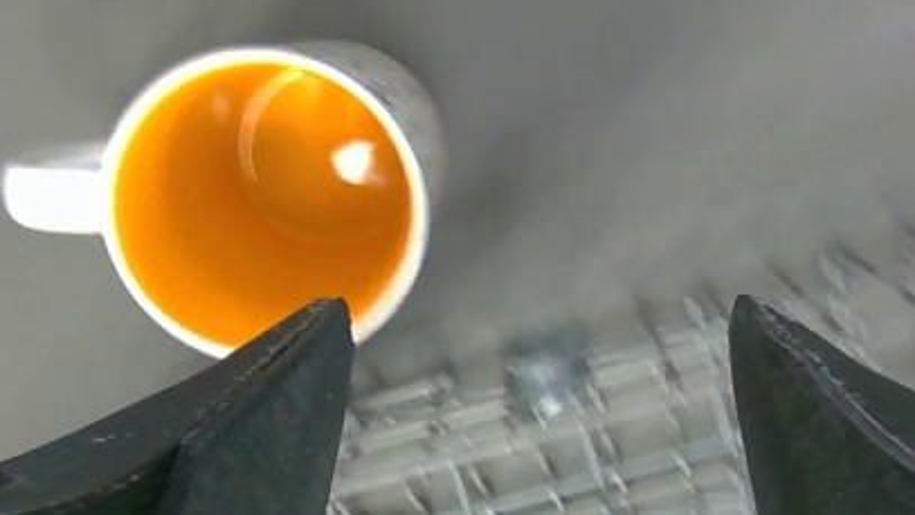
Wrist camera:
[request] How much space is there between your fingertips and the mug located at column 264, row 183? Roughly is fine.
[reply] 8 inches
